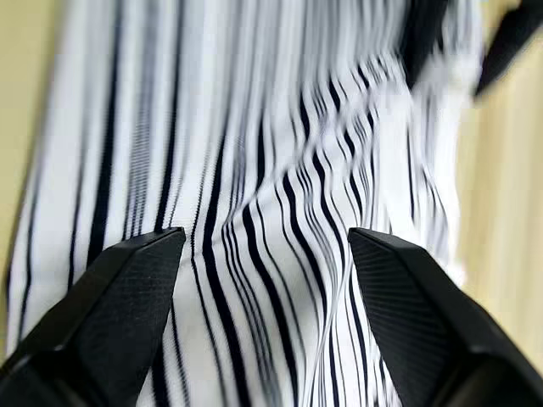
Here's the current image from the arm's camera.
- depth to point (7, 354) (centimeters): 7
- point (226, 159) distance to camera (centimeters): 10
- point (149, 260) depth from viewpoint (centimeters): 7
- point (275, 204) distance from point (7, 354) (centimeters): 10
- farther object (point (193, 304) | point (304, 188)): point (304, 188)
